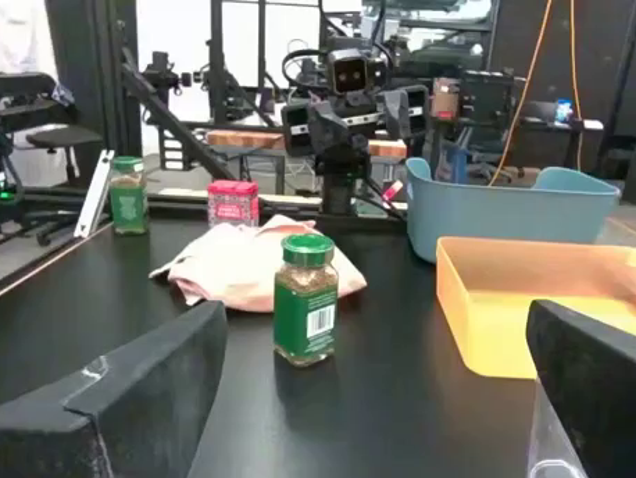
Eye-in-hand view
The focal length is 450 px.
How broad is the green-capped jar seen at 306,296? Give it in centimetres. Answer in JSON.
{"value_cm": 5.2}

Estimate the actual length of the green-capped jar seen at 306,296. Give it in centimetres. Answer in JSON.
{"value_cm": 11.4}

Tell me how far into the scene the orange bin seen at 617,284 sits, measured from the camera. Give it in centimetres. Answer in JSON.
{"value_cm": 54.2}

